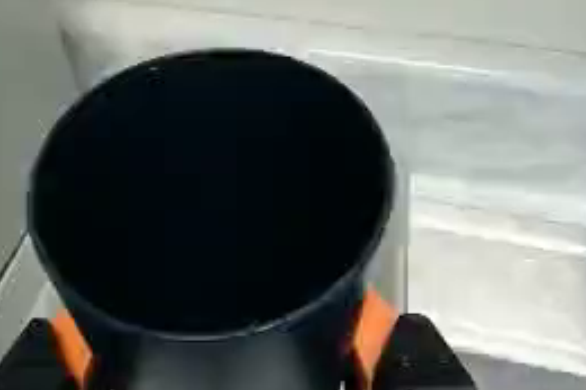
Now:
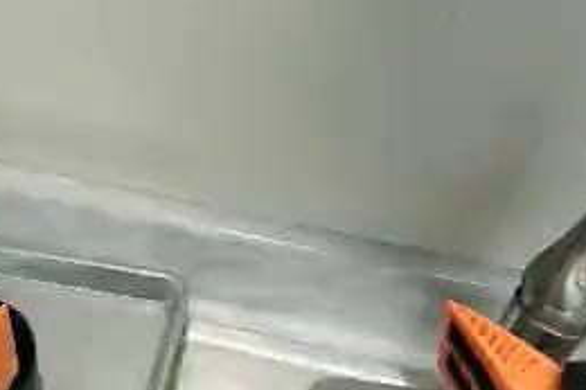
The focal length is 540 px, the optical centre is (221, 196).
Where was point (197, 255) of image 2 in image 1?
[420, 109]
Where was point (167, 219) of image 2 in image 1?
[379, 60]
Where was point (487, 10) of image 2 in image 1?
out of view
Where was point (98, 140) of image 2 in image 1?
out of view
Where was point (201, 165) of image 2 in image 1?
out of view
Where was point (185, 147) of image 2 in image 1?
out of view
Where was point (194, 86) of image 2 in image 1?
out of view
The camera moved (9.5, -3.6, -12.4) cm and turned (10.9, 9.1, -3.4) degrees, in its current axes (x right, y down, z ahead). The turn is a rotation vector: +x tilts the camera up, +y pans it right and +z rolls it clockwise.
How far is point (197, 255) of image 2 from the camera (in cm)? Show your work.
In image 1: (420, 109)
Lens distortion: small
Without the rotation = (420, 109) rotated by (-10.9, -9.1, 3.4) degrees = (327, 223)
Shift in x = 327 − 197 = 130 px
Pixels from centre = 327 − 221 = 106 px
Depth = (focal length × move right − pixels from centre × move ahead) ÷ shift = (540 × 9.5 − 106 × (-12.4)) ÷ 130 = (5130 − (-1314.4)) ÷ 130 = 6444.4 ÷ 130 = 49.6 cm
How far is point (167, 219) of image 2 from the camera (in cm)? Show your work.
In image 1: (379, 60)
Lens distortion: small
Without the rotation = (379, 60) rotated by (-10.9, -9.1, 3.4) degrees = (290, 175)
Shift in x = 290 − 167 = 123 px
Pixels from centre = 290 − 221 = 69 px
Depth = (focal length × move right − pixels from centre × move ahead) ÷ shift = (540 × 9.5 − 69 × (-12.4)) ÷ 123 = (5130 − (-855.6)) ÷ 123 = 5985.6 ÷ 123 = 48.7 cm
